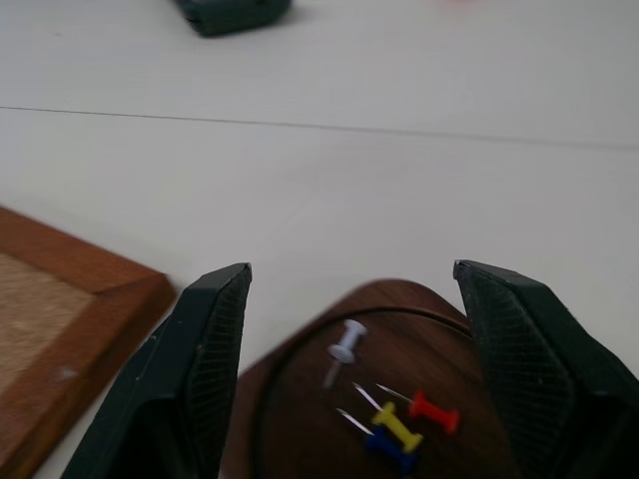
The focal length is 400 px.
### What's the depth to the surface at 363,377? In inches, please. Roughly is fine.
about 6 in

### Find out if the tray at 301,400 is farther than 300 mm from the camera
no

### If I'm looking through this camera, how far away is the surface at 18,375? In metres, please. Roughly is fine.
about 0.13 m

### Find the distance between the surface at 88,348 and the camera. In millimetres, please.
about 135 mm

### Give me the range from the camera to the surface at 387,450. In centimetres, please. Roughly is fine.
about 12 cm

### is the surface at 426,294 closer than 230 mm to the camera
yes

